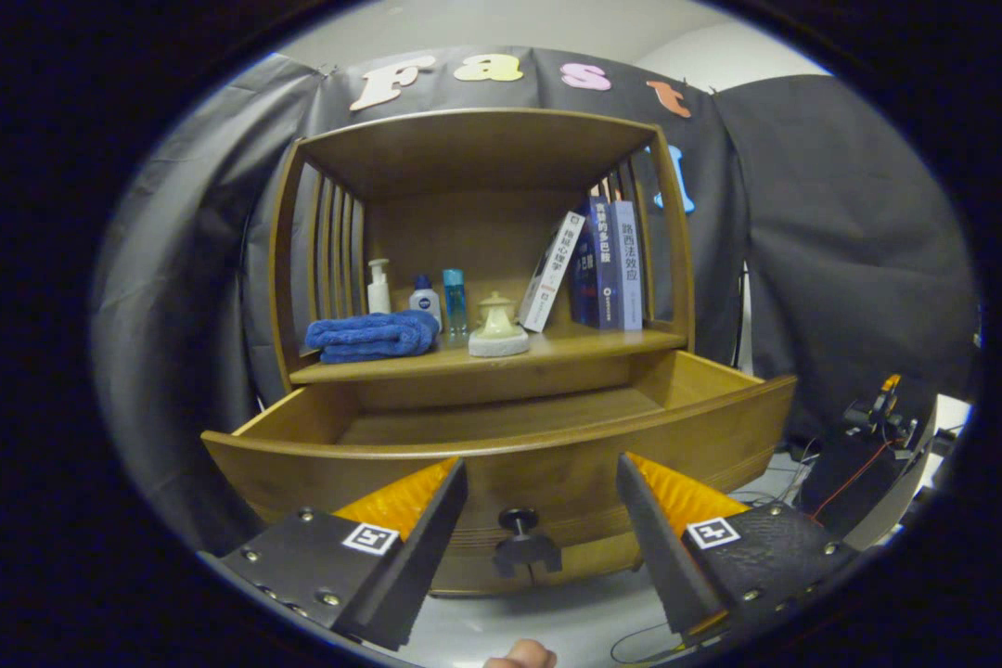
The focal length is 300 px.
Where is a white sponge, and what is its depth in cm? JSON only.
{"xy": [484, 346], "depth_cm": 34.1}
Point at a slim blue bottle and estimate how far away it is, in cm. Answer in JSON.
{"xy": [451, 276], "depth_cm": 54.9}
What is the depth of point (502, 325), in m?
0.36
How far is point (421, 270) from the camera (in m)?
0.62
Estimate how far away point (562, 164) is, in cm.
49.5
